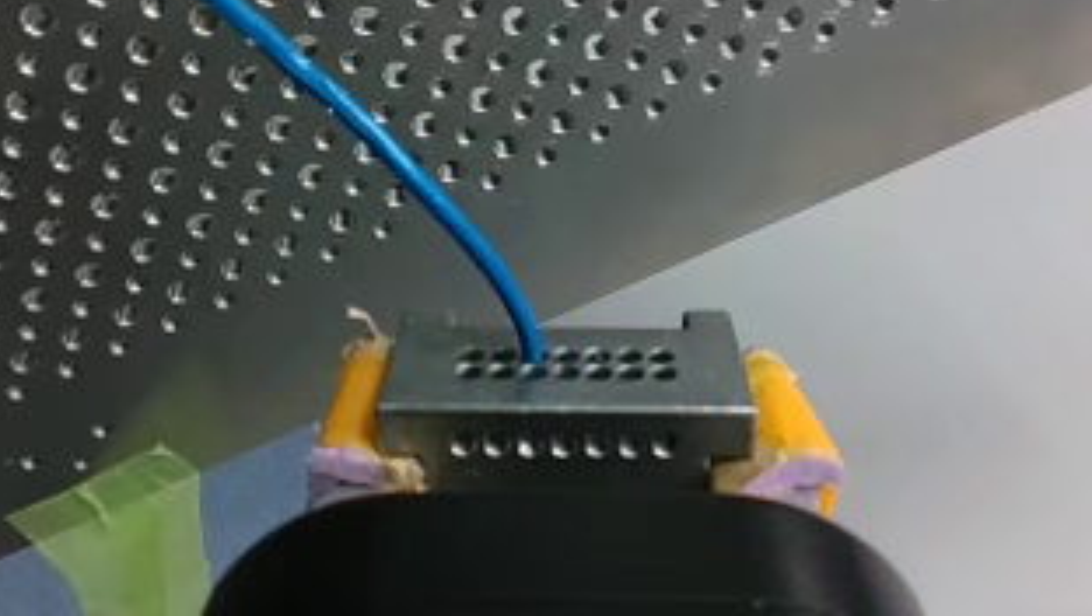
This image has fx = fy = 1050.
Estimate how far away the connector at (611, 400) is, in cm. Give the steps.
Actual size: about 3.9 cm
Edges: (383, 400), (750, 400)
Size in the image = 750 - 383 = 367 px
Depth = focal length * actual size / size in the image = 1050 * 3.9 / 367 = 11.2 cm
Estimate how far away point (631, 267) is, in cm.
38.7
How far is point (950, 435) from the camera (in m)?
0.490
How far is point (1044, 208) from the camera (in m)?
0.412
